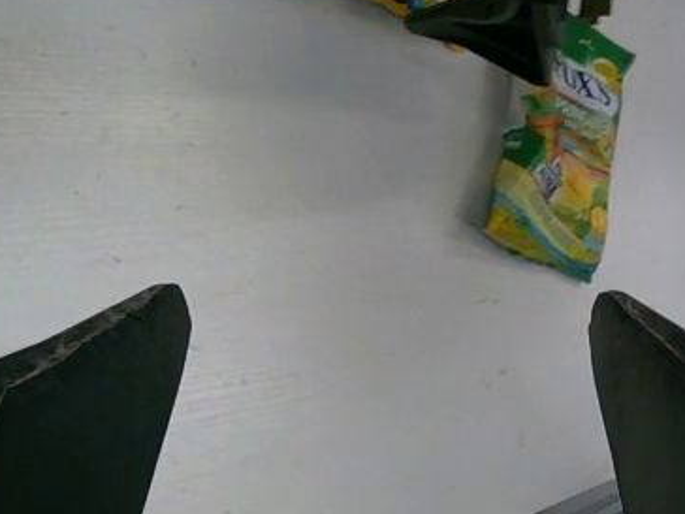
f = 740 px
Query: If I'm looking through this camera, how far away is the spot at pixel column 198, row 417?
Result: 371 millimeters
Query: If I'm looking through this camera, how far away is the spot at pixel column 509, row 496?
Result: 501 millimeters
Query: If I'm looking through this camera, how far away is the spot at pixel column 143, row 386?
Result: 134 millimeters
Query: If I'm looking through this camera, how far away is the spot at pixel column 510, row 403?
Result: 496 millimeters
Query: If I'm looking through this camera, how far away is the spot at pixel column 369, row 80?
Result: 416 millimeters
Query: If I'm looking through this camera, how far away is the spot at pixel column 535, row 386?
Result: 510 millimeters
